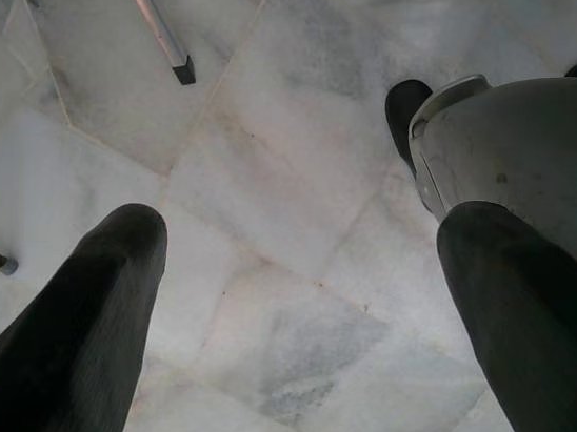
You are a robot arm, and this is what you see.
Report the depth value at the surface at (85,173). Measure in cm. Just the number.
61.8
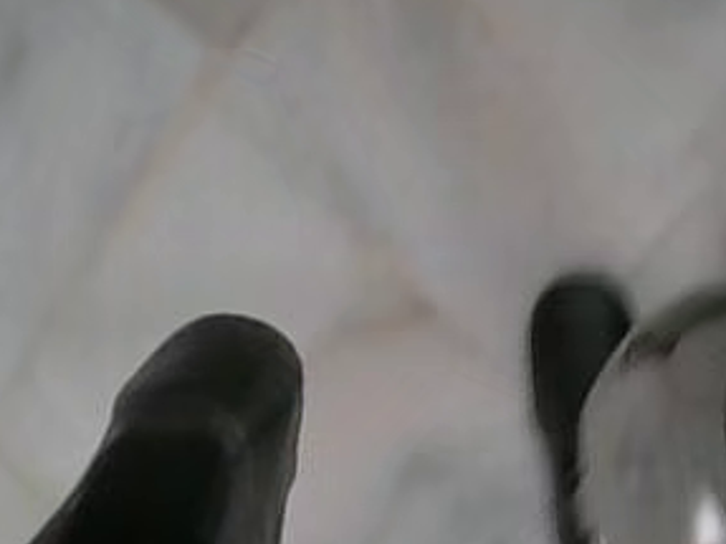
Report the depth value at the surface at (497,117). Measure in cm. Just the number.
60.6
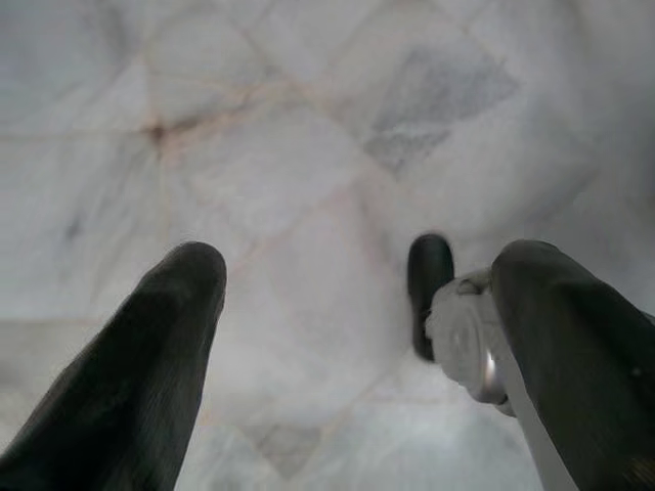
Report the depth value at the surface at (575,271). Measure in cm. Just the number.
8.0
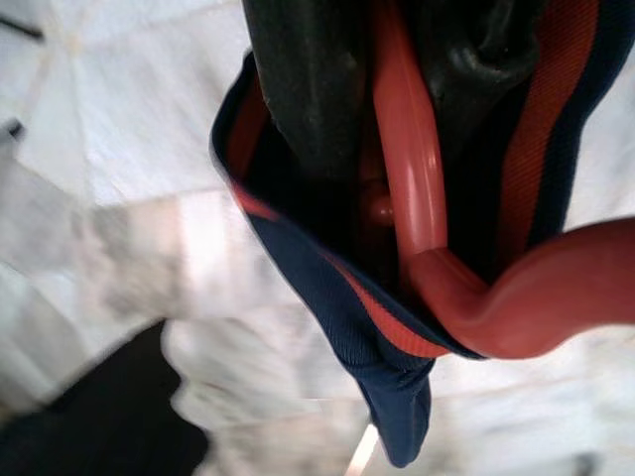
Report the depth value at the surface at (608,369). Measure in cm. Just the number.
77.4
